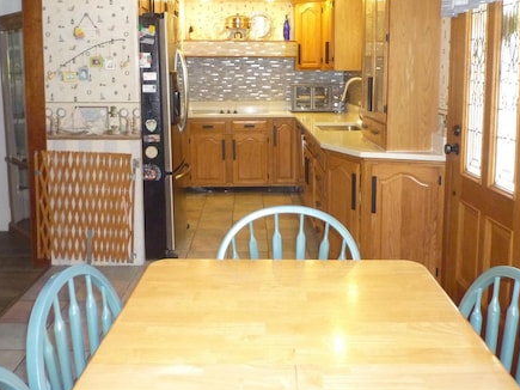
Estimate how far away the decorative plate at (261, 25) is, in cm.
639.5
